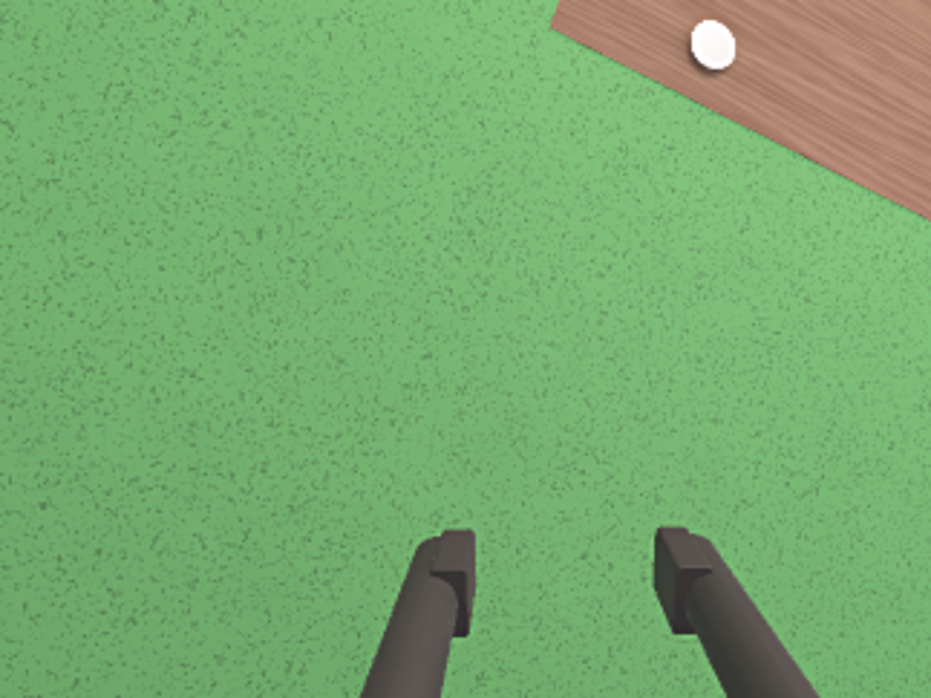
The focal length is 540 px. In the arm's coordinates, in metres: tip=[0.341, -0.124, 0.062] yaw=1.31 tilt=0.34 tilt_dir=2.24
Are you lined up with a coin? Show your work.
Coin: at (713, 47)
Spot straight below the gripper: (512, 514)
Offset right in the image: about 0.087 m
Offset up in the image: about 0.188 m
Image right, in the arm's axes = (cos(yaw), sin(yaw)) = (cos(1.31), sin(1.31)) = (0.258, 0.966)
Image up, in the arm's axes = (-sin(yaw), cos(yaw)) = (-0.966, 0.258)
Move = offset right * image right + offset up * image up = 0.087 * (0.258, 0.966) + 0.188 * (-0.966, 0.258) = (-0.159, 0.133) m
Goal = tip + move = (0.341, -0.124) + (-0.159, 0.133) = (0.182, 0.009) m
Length of the move = sqrt((-0.159)^2 + 0.133^2) = 0.207 m
Lined up (within 0.02 m)? 0.207 >= 0.02, so no
